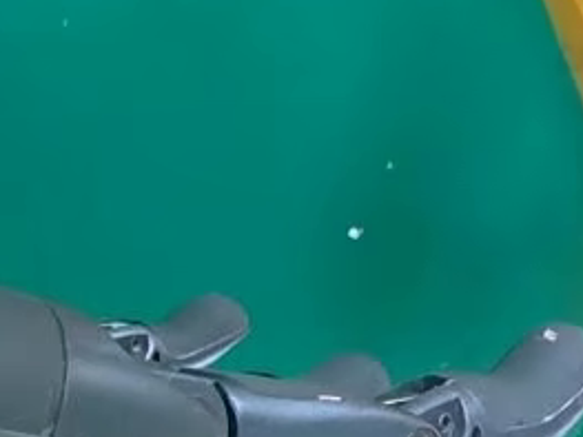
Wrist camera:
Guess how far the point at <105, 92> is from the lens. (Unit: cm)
The point at <105, 92> sits about 23.5 cm away.
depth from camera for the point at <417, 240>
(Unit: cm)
It's 29.7 cm away.
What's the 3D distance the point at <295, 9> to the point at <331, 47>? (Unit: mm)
About 16 mm, straight-line.
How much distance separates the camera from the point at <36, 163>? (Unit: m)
It's 0.230 m away.
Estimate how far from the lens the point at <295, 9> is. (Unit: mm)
That's 259 mm.
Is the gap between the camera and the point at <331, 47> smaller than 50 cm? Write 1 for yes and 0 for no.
1
